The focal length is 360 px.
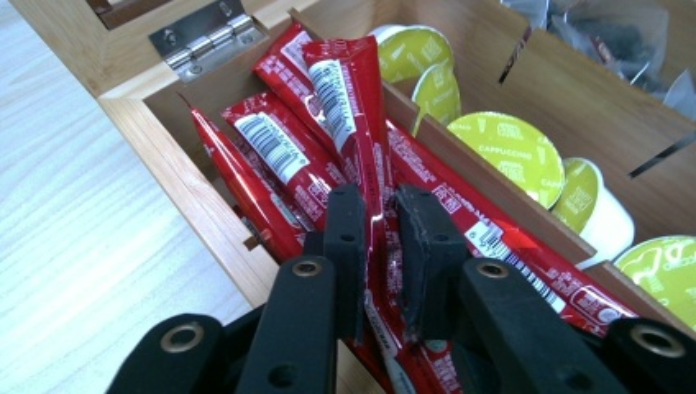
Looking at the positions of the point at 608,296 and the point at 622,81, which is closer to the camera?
the point at 608,296

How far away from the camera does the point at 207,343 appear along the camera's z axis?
0.06 metres

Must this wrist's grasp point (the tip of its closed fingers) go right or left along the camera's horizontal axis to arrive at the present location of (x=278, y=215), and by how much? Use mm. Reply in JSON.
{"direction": "left", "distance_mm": 30}

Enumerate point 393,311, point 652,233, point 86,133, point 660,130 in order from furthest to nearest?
point 86,133 > point 652,233 > point 660,130 > point 393,311

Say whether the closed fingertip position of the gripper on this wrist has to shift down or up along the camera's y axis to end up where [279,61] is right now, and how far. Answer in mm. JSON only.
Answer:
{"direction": "up", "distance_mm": 59}

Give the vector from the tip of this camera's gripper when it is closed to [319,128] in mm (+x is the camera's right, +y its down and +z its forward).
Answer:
(-19, -30, 5)

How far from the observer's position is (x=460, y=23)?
0.554 feet

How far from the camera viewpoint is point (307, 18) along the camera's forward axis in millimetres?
150

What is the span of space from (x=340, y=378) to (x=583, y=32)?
18.7 centimetres

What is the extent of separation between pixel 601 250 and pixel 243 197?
0.423 feet

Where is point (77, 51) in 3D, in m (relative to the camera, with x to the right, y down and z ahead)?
(-0.089, -0.048, 0.117)

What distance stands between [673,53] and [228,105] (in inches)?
7.91

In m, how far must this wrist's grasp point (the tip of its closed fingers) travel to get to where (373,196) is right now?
0.02

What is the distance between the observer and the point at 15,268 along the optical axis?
6.68 inches

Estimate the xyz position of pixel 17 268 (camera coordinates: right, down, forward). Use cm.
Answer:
(-15.9, 3.4, 17.0)

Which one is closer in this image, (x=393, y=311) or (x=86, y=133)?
(x=393, y=311)

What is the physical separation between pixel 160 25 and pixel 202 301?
116mm

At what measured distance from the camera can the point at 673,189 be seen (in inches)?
5.54

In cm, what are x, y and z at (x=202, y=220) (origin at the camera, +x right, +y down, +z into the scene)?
(-4.2, 0.7, 10.4)

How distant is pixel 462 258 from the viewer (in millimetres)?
74

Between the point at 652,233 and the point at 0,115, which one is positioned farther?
the point at 0,115

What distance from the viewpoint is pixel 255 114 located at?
13.1 centimetres

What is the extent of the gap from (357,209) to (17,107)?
245mm

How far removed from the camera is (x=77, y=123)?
0.683ft

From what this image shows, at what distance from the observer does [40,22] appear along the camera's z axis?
109mm

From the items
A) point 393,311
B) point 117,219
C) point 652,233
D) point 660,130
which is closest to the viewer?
point 393,311

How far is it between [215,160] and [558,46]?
138 mm
